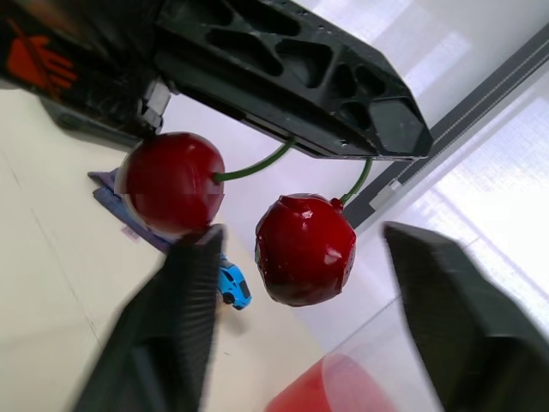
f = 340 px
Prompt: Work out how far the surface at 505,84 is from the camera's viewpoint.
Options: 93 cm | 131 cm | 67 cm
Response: 67 cm

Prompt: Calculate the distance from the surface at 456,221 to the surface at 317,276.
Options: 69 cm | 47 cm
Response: 69 cm

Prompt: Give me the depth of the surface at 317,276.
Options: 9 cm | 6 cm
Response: 9 cm

